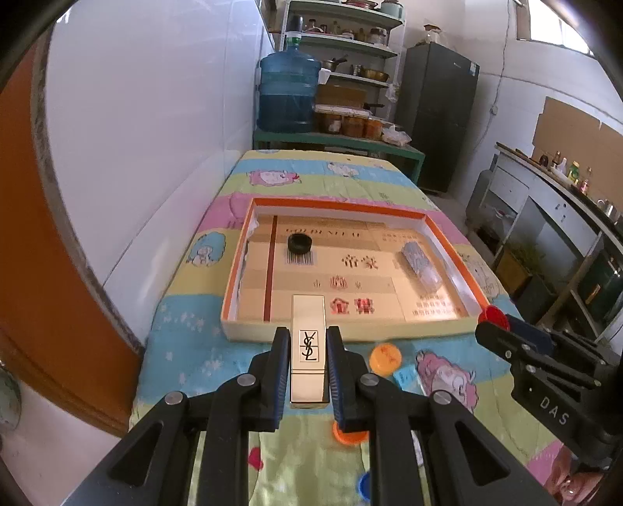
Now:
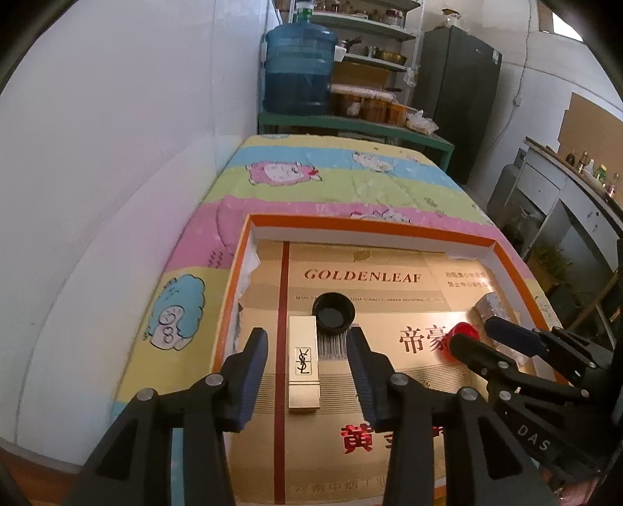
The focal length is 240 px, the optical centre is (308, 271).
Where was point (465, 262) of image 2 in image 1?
[400, 230]
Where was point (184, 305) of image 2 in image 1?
[212, 246]
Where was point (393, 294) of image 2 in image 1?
[340, 240]
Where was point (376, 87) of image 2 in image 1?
[355, 105]
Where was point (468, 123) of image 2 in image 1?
[447, 134]
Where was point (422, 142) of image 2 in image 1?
[395, 153]
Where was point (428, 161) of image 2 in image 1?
[392, 167]
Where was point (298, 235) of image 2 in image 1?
[283, 211]
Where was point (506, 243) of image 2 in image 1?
[443, 220]
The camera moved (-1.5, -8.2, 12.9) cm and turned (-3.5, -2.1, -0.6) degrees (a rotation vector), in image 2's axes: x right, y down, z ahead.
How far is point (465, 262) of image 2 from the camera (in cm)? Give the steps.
Match in image 1: (400, 230)
Lens distortion: too large to triangulate
Depth by eye ≈ 24.0 cm
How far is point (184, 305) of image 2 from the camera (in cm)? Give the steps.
Match in image 1: (212, 246)
Lens distortion: too large to triangulate
Depth by eye ≈ 17.4 cm
